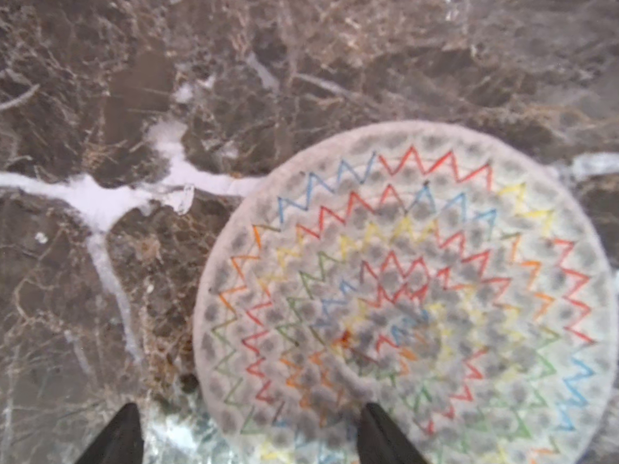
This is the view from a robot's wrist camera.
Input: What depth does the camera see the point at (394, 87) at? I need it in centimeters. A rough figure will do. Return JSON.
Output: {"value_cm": 10}
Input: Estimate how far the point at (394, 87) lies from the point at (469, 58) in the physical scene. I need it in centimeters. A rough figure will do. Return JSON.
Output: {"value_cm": 2}
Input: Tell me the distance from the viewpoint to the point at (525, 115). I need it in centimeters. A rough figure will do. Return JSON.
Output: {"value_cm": 10}
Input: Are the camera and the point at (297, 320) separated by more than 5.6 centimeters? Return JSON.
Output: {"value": true}
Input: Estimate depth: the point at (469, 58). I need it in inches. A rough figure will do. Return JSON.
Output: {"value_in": 4}
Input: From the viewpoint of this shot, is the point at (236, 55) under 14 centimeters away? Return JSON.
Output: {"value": true}
